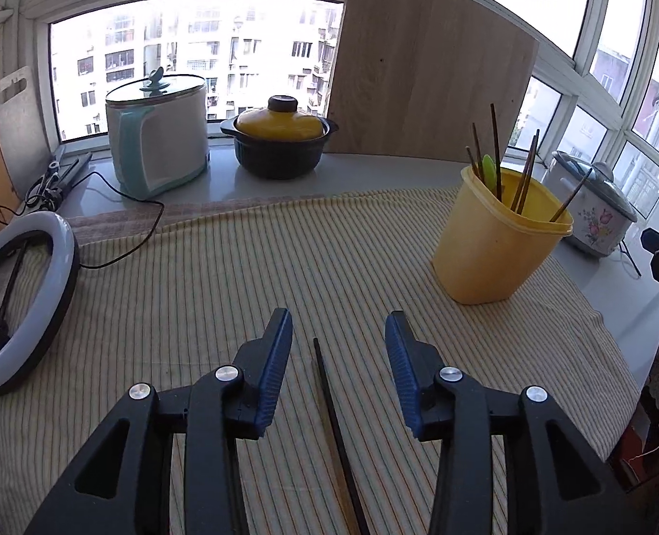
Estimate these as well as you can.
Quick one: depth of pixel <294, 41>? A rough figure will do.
around 47 centimetres
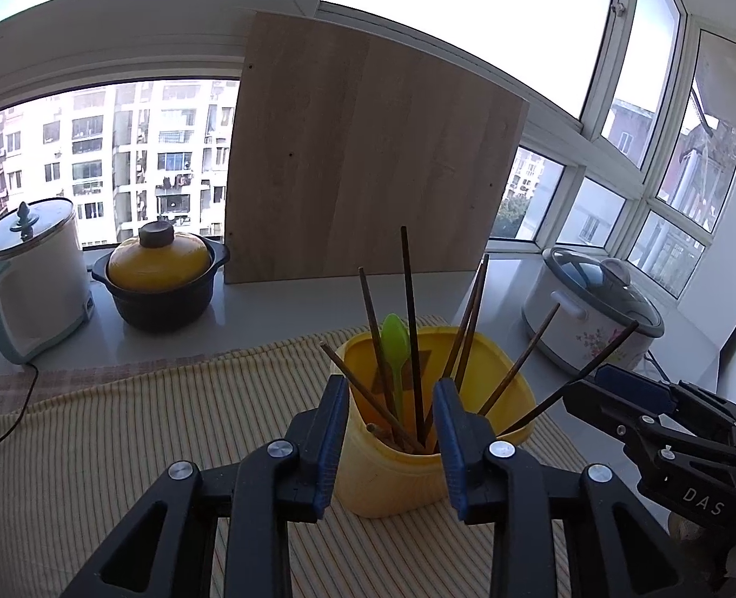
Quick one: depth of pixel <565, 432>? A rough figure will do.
around 38 centimetres
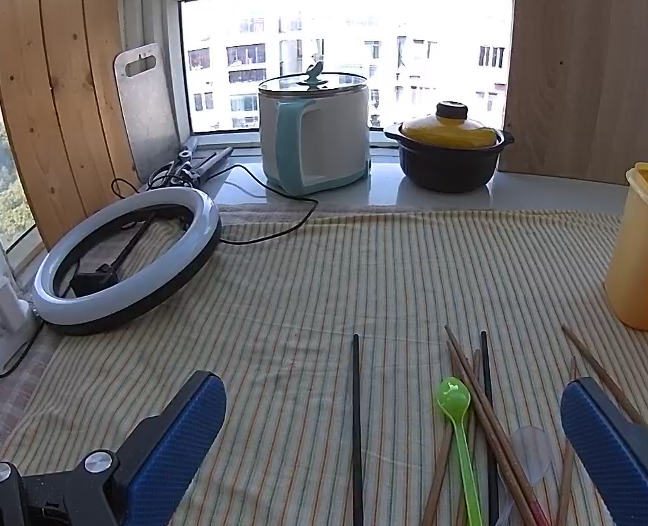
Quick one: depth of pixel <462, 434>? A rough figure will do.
around 25 centimetres
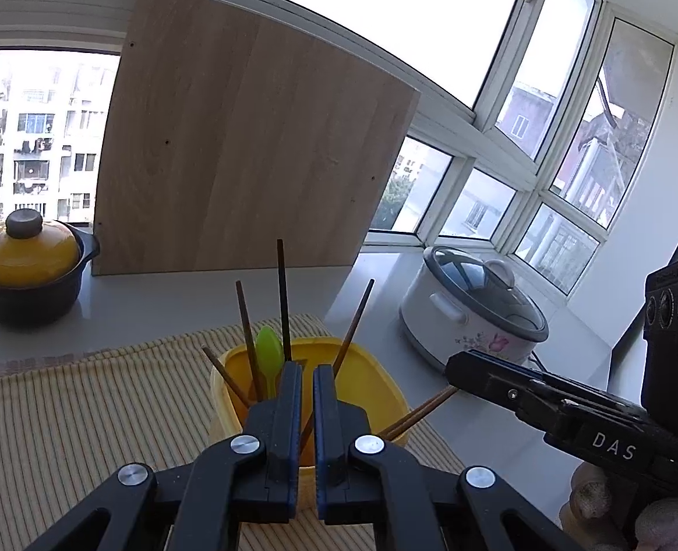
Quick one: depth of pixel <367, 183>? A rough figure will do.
around 71 centimetres
